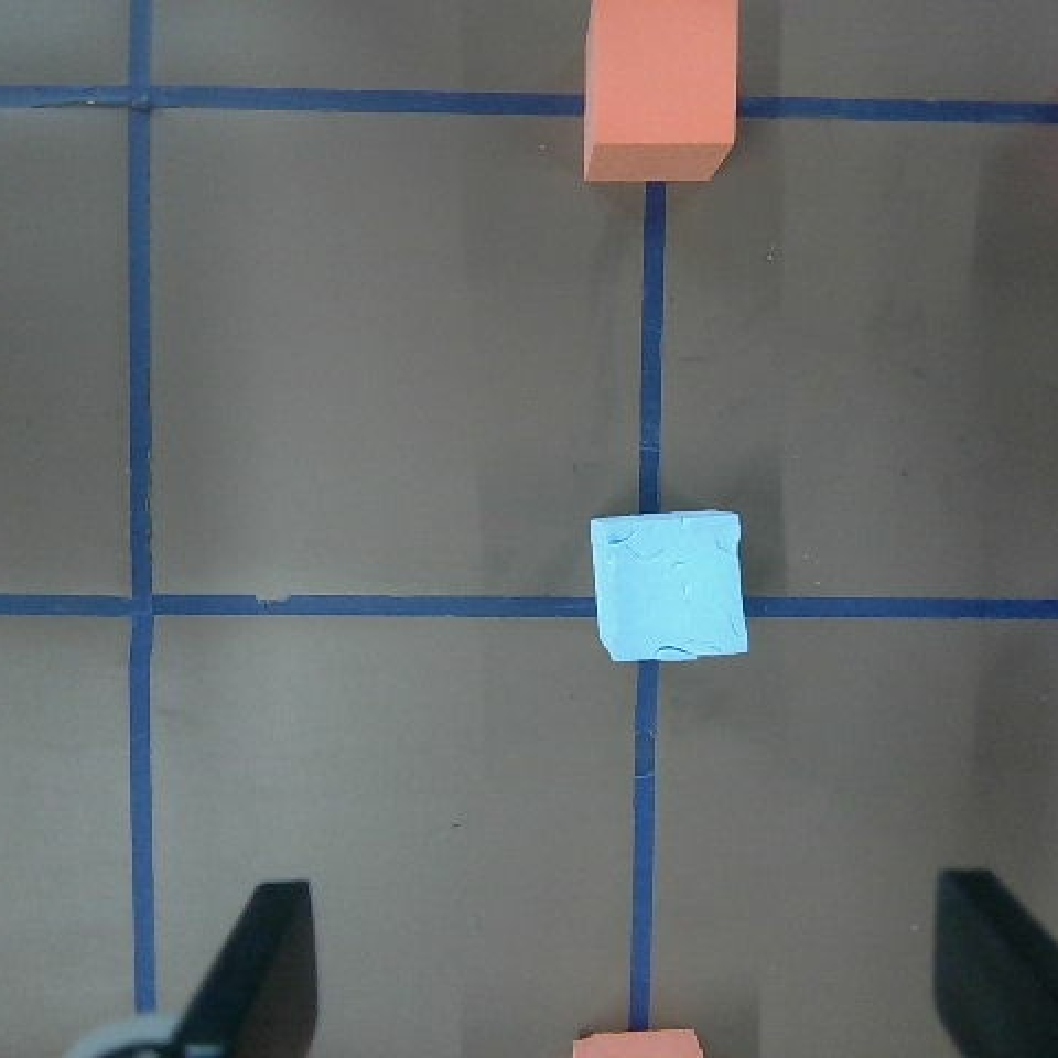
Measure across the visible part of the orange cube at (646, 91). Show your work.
Physical size ≈ 6.3 cm
Opposite edges: (585, 91), (737, 91)
Size in the image = 737 - 585 = 152 px
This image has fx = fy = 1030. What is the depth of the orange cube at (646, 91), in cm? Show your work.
Distance = focal length · physical size / size in the image = 1030 · 6.3 / 152 = 42.7 cm
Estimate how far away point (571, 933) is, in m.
0.511
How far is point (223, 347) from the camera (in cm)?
48.6
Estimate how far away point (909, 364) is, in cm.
49.4
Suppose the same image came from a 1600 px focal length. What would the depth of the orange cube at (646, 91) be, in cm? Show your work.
Distance = focal length · physical size / size in the image = 1600 · 6.3 / 152 = 66.3 cm
